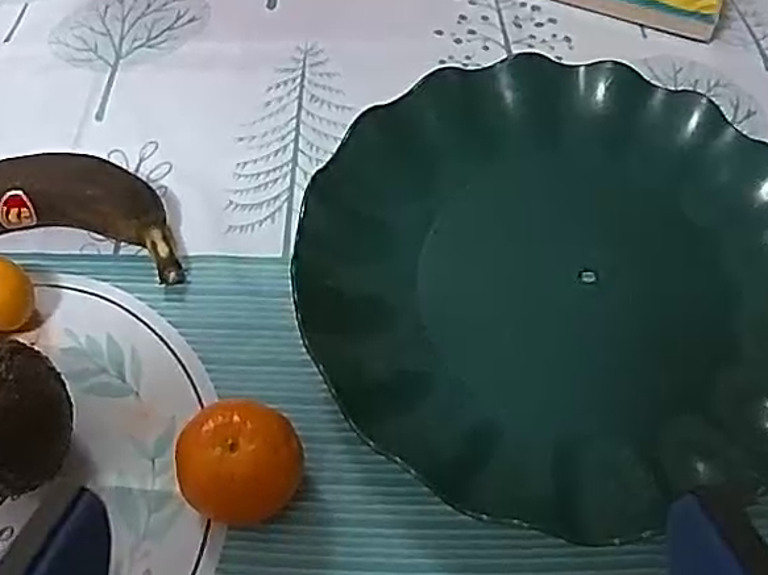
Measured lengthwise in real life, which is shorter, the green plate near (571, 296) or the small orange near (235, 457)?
the small orange
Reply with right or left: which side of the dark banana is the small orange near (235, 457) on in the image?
right
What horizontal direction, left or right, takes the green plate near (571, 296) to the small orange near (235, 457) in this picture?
left
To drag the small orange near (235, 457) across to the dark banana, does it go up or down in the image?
up
